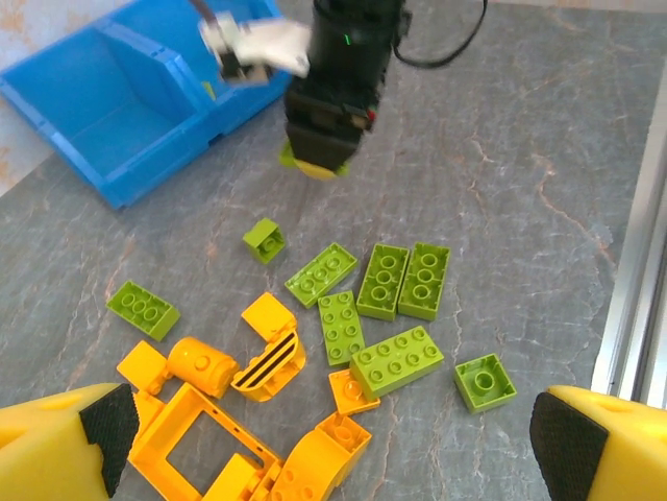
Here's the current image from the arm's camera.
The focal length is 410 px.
**If I nudge the metal rail at (635, 262) horizontally to increase its separation from the gripper, does it move left or right?
Options: right | left**
right

**Turned a quarter turn counterclockwise, would the small green square at (485, 381) sit above the metal rail at (635, 262) in the picture?
Options: no | yes**
no

